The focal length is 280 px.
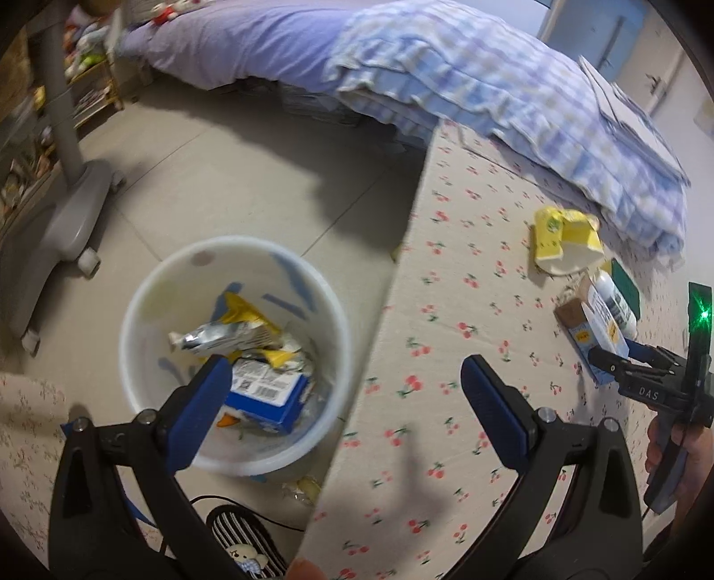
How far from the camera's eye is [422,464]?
0.501 feet

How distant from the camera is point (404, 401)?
0.565 feet

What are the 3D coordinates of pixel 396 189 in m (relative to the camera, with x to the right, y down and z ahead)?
(0.132, -0.241, 0.691)

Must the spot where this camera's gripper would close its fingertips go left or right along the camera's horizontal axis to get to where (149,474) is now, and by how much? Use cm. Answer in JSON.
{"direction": "left", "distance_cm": 4.7}

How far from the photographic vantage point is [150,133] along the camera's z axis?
0.720 m

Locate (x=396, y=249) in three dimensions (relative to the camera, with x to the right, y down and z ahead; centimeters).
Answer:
(11.3, -7.1, 60.5)

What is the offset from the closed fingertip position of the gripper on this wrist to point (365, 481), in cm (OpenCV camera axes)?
(1.3, 9.6, 1.4)

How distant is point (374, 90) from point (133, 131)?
102.0 cm

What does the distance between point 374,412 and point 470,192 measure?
24.5cm

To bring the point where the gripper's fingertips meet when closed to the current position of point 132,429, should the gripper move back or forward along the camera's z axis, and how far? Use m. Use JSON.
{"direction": "back", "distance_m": 0.078}

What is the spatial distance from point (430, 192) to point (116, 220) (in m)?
0.780

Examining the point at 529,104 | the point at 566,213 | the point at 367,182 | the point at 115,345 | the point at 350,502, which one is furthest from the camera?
the point at 367,182

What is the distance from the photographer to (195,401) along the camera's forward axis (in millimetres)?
74

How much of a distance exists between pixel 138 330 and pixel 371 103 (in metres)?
0.506

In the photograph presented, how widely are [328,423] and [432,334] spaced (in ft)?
0.324

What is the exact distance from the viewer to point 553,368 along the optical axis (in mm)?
194

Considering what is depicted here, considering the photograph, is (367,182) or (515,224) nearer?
(515,224)

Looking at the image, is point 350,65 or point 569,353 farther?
point 350,65

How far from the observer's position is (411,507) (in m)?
0.137

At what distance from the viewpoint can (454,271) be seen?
0.223 meters

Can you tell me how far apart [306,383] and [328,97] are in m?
0.794

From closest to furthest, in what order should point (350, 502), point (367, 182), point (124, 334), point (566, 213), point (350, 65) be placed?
point (350, 502) → point (124, 334) → point (566, 213) → point (350, 65) → point (367, 182)

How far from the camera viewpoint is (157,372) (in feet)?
0.653

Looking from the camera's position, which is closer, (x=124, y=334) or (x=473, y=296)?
(x=124, y=334)

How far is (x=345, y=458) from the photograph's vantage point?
15.1 cm

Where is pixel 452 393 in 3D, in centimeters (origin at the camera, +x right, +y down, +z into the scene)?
(7.7, 8.2, 17.8)

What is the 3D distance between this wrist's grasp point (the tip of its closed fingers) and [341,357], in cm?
6.2
